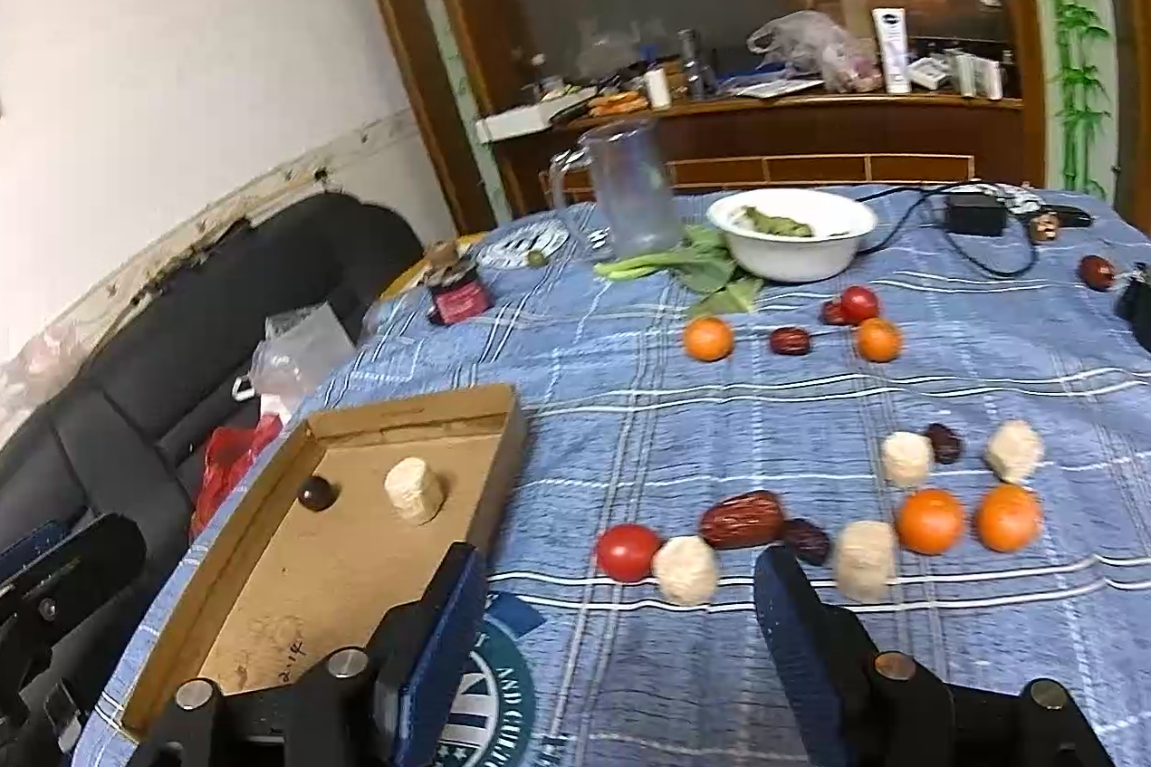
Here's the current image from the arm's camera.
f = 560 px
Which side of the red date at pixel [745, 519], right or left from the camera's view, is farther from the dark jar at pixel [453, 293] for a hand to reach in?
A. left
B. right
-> B.
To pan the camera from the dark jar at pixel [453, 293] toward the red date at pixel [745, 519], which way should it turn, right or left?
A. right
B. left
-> A.
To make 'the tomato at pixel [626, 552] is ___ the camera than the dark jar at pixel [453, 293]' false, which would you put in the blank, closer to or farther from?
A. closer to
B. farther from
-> B.
